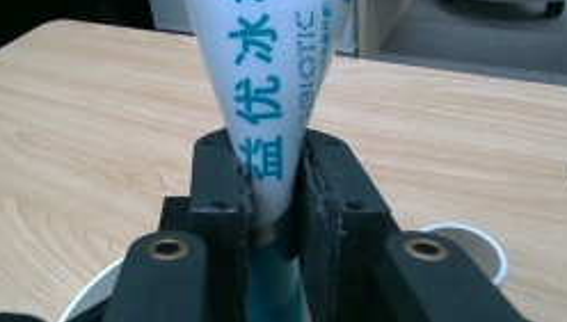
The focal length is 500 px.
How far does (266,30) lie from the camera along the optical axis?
0.09 meters

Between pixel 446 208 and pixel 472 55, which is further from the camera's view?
pixel 472 55

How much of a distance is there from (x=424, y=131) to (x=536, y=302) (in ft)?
0.41

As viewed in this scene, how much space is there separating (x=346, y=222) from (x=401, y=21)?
1.74m

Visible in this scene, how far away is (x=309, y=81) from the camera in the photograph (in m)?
0.09

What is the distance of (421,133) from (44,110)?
293 mm

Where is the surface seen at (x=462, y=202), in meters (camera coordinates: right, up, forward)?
(0.093, -0.021, 0.276)

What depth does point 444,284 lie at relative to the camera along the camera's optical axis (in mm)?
68

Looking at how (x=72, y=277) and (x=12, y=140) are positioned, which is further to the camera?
(x=12, y=140)

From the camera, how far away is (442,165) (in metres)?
0.30

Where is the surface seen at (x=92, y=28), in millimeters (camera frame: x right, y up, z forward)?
(-208, 145, 515)

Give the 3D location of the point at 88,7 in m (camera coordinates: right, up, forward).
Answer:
(-0.559, 0.439, 1.346)

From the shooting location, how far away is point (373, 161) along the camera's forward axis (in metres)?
0.31

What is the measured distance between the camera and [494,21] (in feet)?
5.38

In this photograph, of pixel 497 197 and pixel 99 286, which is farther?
pixel 497 197

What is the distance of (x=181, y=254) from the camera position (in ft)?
0.23

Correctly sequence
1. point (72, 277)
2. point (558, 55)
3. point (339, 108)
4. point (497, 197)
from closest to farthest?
point (72, 277) < point (497, 197) < point (339, 108) < point (558, 55)

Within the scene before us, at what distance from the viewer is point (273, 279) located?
0.317 ft

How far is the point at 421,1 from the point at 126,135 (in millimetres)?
1676

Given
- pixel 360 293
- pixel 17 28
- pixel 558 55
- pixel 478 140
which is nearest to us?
pixel 360 293

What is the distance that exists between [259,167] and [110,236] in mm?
209

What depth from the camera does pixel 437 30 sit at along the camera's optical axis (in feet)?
5.37

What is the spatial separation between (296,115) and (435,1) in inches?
73.82
